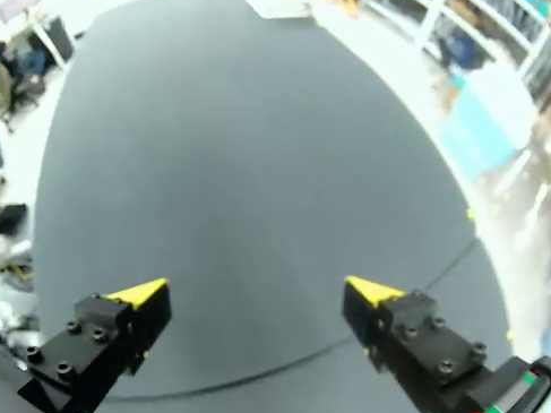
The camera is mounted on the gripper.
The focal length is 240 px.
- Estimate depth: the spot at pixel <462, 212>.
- Approx. 322 mm
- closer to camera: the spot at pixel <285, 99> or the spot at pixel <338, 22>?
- The spot at pixel <285, 99>
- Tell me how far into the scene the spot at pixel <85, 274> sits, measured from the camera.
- Approx. 222 mm
